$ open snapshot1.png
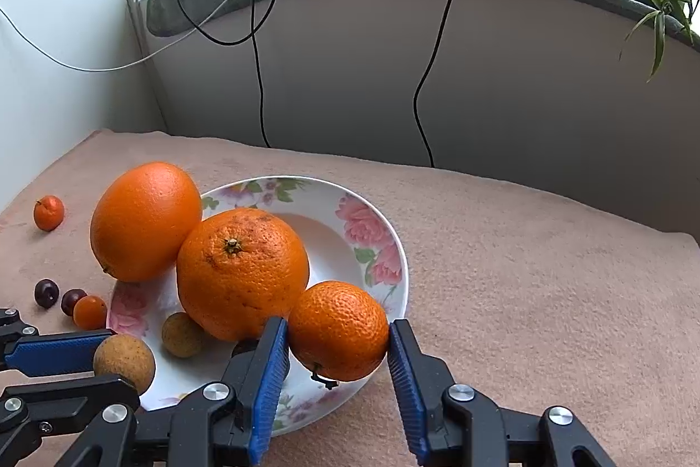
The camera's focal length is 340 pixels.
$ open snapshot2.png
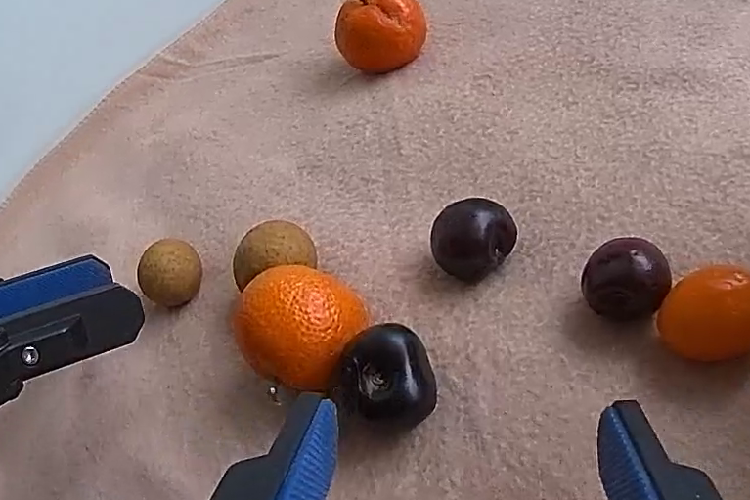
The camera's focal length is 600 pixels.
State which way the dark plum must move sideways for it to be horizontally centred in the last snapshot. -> left
